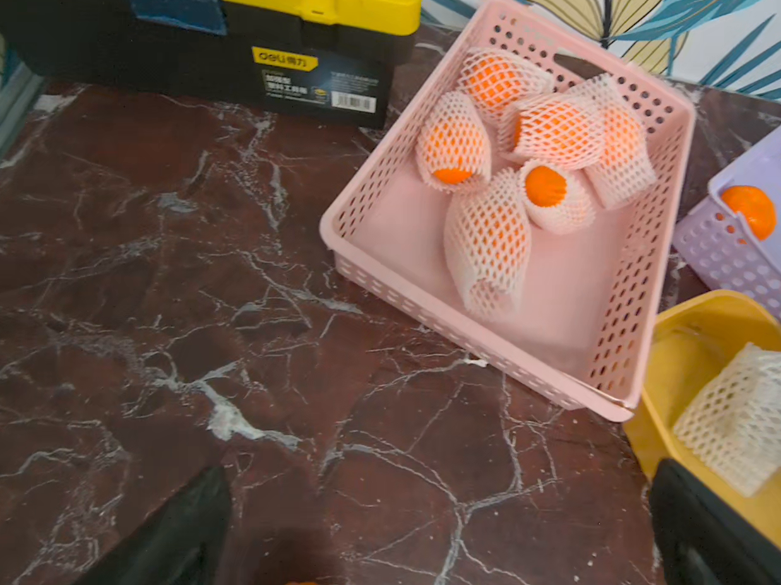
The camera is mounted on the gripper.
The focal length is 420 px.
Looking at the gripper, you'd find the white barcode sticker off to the left in this shot.
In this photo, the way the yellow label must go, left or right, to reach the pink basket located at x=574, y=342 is right.
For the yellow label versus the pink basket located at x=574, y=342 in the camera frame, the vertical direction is up.
